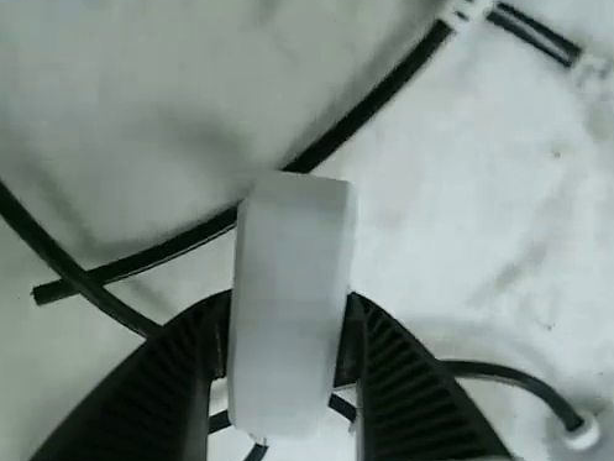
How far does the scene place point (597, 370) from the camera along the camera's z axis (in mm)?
172

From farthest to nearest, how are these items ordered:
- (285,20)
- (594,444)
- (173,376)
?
1. (594,444)
2. (285,20)
3. (173,376)

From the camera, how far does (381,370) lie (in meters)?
0.106

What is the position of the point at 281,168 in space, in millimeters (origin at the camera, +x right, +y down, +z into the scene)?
(-7, -16, 147)

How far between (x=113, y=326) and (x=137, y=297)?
0.013 metres

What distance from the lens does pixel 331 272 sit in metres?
0.114

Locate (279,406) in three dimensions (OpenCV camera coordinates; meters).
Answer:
(-0.006, 0.039, 0.123)

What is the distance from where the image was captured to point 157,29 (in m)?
0.134

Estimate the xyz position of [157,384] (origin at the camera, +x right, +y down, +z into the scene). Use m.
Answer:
(-0.027, 0.028, 0.099)

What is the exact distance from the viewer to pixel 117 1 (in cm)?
13.2

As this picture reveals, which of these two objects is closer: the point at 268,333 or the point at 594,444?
the point at 268,333

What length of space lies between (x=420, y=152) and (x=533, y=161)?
0.099 ft

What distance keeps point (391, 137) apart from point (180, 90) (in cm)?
5.4

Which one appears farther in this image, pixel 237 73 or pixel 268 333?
pixel 237 73

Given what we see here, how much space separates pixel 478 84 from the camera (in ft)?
0.463

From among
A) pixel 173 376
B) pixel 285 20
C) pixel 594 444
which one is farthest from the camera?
pixel 594 444

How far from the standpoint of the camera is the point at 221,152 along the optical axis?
14.5 cm

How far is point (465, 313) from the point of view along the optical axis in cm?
16.3

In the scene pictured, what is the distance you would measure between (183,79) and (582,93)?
0.329 ft

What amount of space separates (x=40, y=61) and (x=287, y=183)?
0.231ft

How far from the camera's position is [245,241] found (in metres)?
0.114

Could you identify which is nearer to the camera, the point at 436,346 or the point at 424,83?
the point at 424,83
